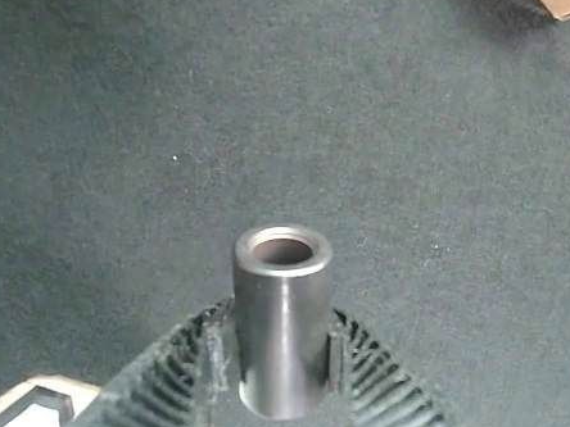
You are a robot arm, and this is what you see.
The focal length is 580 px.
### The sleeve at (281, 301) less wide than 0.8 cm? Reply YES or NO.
NO

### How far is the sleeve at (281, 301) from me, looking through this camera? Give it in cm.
11.1 cm

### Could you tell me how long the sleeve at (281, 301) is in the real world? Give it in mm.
41 mm

